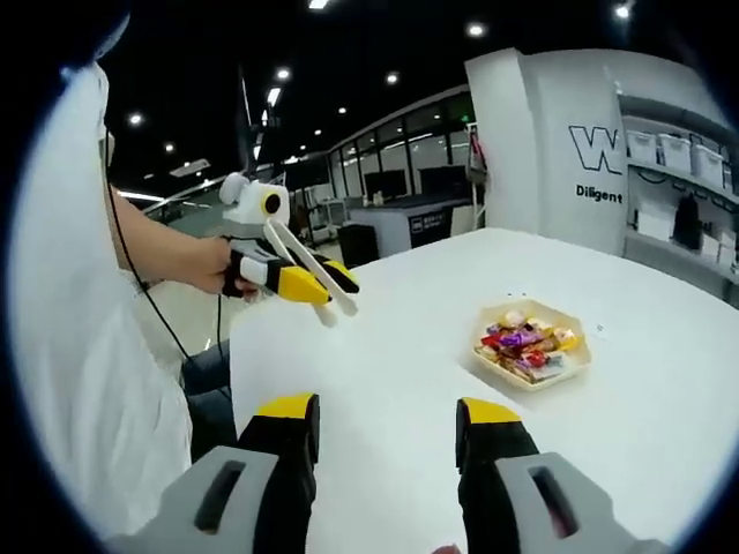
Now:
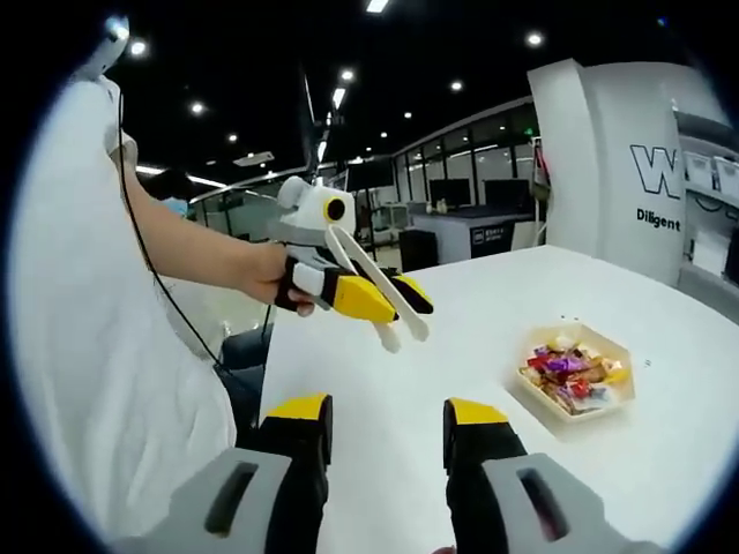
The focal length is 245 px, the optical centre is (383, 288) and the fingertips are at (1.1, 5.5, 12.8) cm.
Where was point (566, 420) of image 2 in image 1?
[527, 389]
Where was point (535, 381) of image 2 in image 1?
[491, 358]
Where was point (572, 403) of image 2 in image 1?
[530, 373]
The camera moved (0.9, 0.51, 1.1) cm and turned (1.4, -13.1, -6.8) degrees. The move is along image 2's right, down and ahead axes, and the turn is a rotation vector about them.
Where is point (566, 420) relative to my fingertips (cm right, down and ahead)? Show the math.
Match in image 1: (527, 389)
Lens distortion: too large to triangulate
Estimated depth ≈ 19.2 cm
Right of the camera ≈ 21.3 cm
Down from the camera ≈ 15.4 cm
Offset = (right, down, depth) - fingertips = (21.3, 15.4, 19.2) - (1.1, 5.5, 12.8) = (20.2, 9.9, 6.4) cm
If I closed now, would that point be between the fingertips? no
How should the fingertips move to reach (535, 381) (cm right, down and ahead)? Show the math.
Match in image 1: (491, 358)
Lens distortion: too large to triangulate
Estimated depth ≈ 26.9 cm
Right of the camera ≈ 20.7 cm
Down from the camera ≈ 12.7 cm
Offset = (right, down, depth) - fingertips = (20.7, 12.7, 26.9) - (1.1, 5.5, 12.8) = (19.6, 7.2, 14.1) cm
If I closed now, would that point be between the fingertips? no
